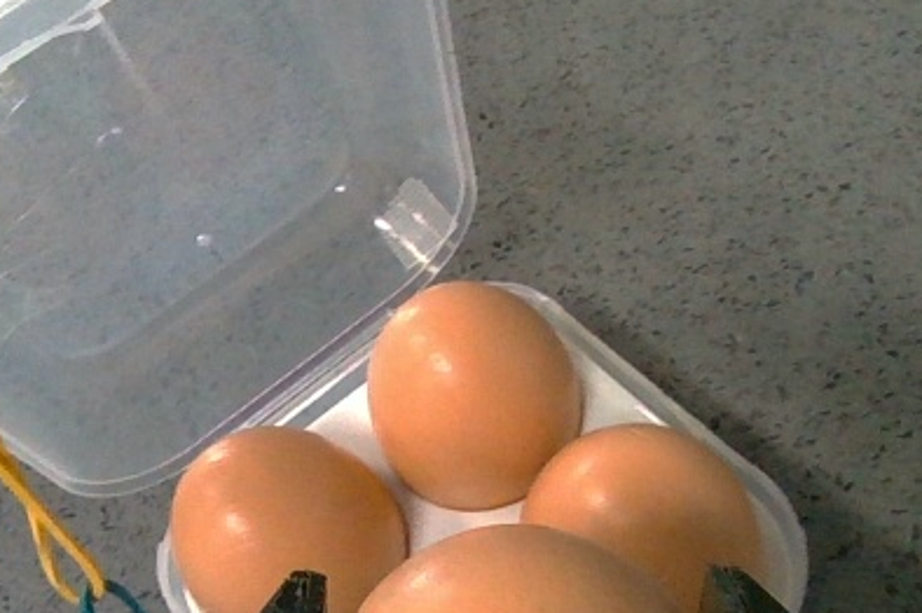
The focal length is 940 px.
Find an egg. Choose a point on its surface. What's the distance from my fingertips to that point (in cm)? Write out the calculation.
Where the fingertips would meet: pixel (489, 602), depth ≈ 10.0 cm
Egg: pixel (473, 387), depth ≈ 16.7 cm
Ahead = object depth - fingertip depth = 16.7 - 10.0 = 6.7 cm
Right of the fingertips ≈ 0.2 cm
Down from the fingertips ≈ -2.4 cm
Straight-line distance = sqrt(ahead^2 + right^2 + down^2) = sqrt(6.7^2 + 0.2^2 + (-2.4)^2) = 7.1 cm
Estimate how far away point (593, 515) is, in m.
0.144
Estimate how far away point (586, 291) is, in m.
0.243
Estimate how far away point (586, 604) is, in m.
0.090
